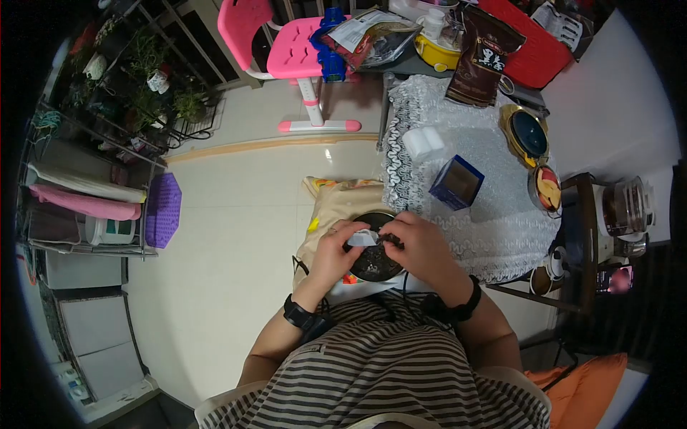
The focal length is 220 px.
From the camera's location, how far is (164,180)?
1.027 meters

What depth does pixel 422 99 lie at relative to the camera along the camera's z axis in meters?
0.480

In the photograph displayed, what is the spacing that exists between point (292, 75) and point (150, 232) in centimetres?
129.4

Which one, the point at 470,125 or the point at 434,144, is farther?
the point at 470,125

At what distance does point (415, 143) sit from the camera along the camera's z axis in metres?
0.427

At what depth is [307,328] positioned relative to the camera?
34.7 centimetres

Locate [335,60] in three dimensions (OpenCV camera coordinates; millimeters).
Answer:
(-47, -458, 533)

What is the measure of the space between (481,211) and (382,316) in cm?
32.3

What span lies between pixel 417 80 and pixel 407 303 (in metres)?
0.566

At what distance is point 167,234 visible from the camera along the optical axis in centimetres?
101.8

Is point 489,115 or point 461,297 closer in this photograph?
point 461,297

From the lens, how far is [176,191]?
102.3cm

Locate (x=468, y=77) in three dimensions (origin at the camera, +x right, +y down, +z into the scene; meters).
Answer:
(0.282, -0.333, 0.399)

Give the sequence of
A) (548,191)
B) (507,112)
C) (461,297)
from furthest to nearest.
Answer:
(507,112) > (548,191) > (461,297)

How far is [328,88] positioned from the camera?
1056mm

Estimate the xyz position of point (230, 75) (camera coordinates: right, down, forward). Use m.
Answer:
(-0.701, -0.813, 0.942)

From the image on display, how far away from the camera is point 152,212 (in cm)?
103.3

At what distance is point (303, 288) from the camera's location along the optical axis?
362 millimetres

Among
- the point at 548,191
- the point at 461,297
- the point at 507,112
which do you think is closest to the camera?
the point at 461,297

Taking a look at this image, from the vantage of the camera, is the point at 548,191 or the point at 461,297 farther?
the point at 548,191

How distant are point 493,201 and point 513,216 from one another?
75mm

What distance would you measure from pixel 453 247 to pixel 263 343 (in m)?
0.425

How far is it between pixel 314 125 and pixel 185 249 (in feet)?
3.373
